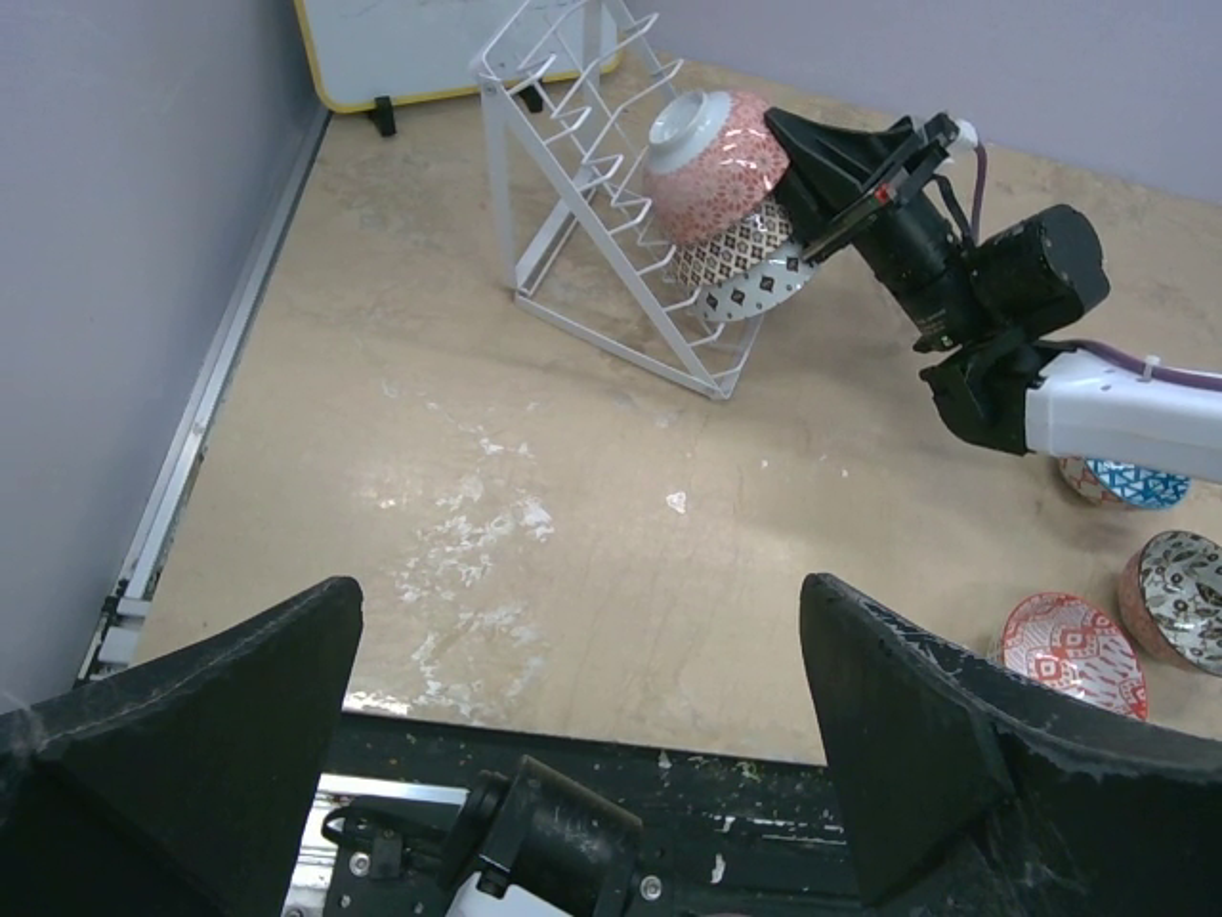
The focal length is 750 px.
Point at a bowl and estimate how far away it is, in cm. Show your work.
Position in the image: (1169, 591)
Edges: (1170, 532), (1170, 661)
Span in pixels = 661 − 532 = 129 px
True span ≈ 10.6 cm
Depth = focal length × true span / span in pixels = 750 × 10.6 / 129 = 61.6 cm
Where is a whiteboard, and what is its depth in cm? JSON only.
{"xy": [401, 48], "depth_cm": 62.8}
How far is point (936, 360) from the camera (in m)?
0.693
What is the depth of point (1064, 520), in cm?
65.2
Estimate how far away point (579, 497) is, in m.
0.556
